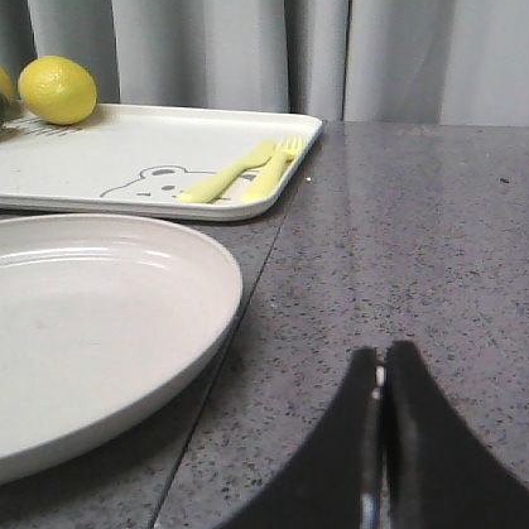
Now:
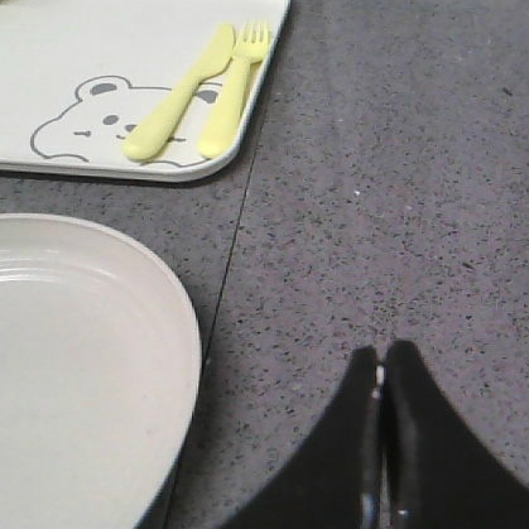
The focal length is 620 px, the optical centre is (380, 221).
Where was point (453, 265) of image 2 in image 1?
[461, 272]
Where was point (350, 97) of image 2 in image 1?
[369, 181]
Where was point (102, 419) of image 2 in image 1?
[147, 353]
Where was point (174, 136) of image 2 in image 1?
[221, 197]
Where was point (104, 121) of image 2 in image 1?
[162, 188]
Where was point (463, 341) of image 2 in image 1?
[472, 314]
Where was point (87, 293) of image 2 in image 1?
[141, 278]
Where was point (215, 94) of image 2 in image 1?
[255, 175]
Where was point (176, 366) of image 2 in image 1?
[217, 309]
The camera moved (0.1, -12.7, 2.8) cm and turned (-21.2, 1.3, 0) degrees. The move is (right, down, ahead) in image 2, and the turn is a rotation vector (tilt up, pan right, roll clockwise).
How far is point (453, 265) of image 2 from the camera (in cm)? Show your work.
In image 1: (461, 272)
Lens distortion: small
Corrected for the turn = (461, 272) rotated by (21.2, -1.3, 0) degrees = (449, 38)
Disparity in y = 38 − 265 = -227 px
Pixels from centre = 38 − 221 = -183 px
Depth = (focal length × move down − pixels from centre × move ahead) / disparity = (620 × (-12.7) − (-183) × 2.8) / (-227) = (-7874 − (-512.4)) / (-227) = -7361.6 / (-227) = 32.4 cm
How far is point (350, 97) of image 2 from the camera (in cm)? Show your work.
In image 1: (369, 181)
Lens distortion: small
Corrected for the turn = (369, 181) rotated by (21.2, -1.3, 0) degrees = (353, -67)
Disparity in y = -67 − 97 = -164 px
Pixels from centre = -67 − 221 = -288 px
Depth = (focal length × move down − pixels from centre × move ahead) / disparity = (620 × (-12.7) − (-288) × 2.8) / (-164) = (-7874 − (-806.4)) / (-164) = -7067.6 / (-164) = 43.1 cm
